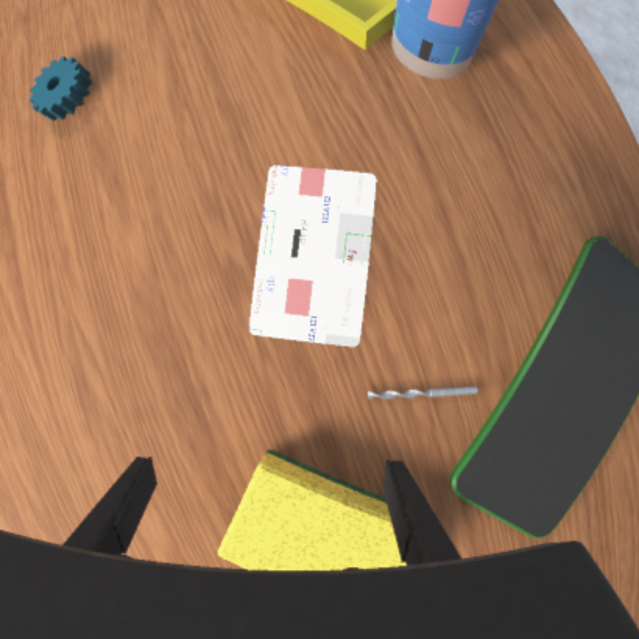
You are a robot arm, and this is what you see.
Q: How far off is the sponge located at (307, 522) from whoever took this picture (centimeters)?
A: 18.0 centimeters.
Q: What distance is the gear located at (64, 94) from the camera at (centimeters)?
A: 19.6 centimeters.
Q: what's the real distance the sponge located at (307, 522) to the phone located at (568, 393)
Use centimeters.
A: 14.3 centimeters.
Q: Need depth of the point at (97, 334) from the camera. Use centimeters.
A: 21.1 centimeters.
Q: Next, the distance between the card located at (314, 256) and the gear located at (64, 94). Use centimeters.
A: 18.2 centimeters.
